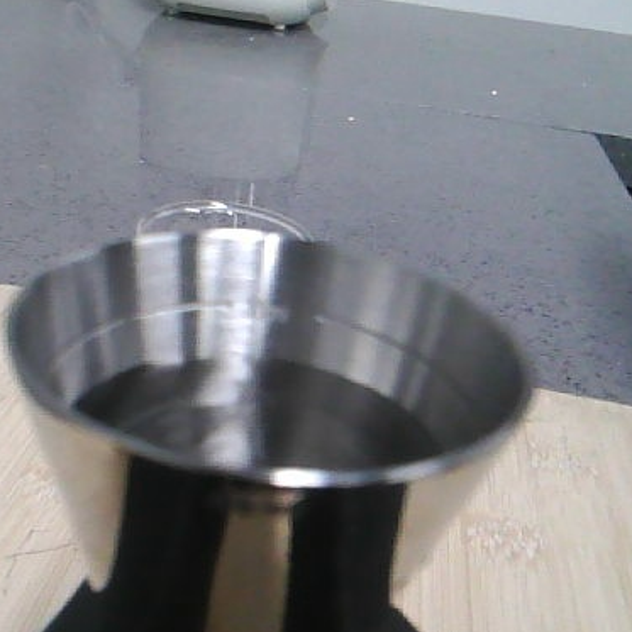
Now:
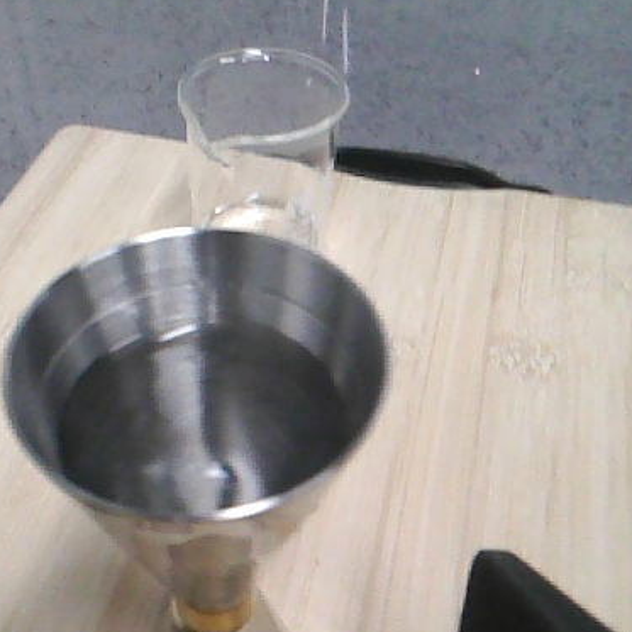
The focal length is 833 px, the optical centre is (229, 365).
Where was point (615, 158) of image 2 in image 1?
[548, 358]
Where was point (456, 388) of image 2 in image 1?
[438, 570]
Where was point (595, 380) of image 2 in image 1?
[584, 566]
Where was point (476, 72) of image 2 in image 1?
hidden
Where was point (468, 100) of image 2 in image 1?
hidden
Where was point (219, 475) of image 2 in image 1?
moved
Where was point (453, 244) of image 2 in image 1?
hidden
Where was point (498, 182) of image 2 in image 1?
hidden
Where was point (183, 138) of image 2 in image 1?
hidden
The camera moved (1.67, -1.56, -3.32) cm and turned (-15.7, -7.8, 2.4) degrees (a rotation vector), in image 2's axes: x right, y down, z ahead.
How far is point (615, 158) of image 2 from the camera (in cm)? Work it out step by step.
Same point in image 1: (548, 358)
Lens distortion: small
Corrected for the turn = (548, 358) rotated by (15.7, 7.8, -2.4) degrees = (699, 97)
Shift in x = 699 - 615 = 84 px
Pixels from centre = 699 - 229 = 470 px
Depth = (focal length * move right - pixels from centre * move ahead) / shift = (833 * 1.67 - 470 * (-3.32)) / 84 = (1391.11 - (-1560.4)) / 84 = 2951.51 / 84 = 35.1 cm
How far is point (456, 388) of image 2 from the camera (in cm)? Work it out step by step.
Same point in image 1: (438, 570)
Lens distortion: small
Corrected for the turn = (438, 570) rotated by (15.7, 7.8, -2.4) degrees = (560, 330)
Shift in x = 560 - 456 = 104 px
Pixels from centre = 560 - 229 = 331 px
Depth = (focal length * move right - pixels from centre * move ahead) / shift = (833 * 1.67 - 331 * (-3.32)) / 104 = (1391.11 - (-1098.92)) / 104 = 2490.03 / 104 = 23.9 cm
